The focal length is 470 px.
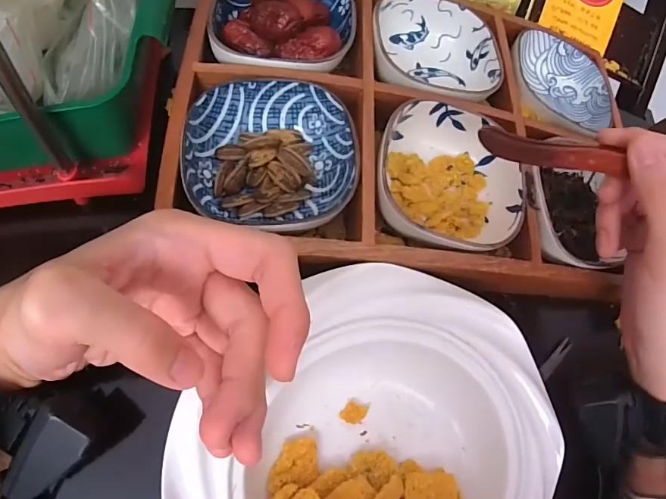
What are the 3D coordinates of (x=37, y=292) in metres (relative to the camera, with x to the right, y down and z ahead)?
(-0.089, 0.010, 0.120)

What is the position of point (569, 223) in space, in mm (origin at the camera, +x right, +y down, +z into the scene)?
(163, -23, 294)

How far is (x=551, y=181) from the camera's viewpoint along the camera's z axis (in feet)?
0.999

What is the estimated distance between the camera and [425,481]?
232mm

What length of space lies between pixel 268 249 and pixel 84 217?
0.177m

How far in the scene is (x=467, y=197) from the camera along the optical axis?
0.964 ft

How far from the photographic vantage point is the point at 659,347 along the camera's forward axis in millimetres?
201

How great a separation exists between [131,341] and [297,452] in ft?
0.430

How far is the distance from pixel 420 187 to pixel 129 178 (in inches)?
6.95

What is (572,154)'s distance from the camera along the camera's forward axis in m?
0.217

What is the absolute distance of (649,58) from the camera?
0.395m

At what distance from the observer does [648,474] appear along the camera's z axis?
21.7cm

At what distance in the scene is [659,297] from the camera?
0.190 m

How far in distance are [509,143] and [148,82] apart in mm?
220

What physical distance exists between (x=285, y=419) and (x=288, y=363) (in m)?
0.098

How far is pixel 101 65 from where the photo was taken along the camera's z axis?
223 mm

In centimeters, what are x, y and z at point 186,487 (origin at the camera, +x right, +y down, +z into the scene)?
(-6.9, 10.6, 18.6)
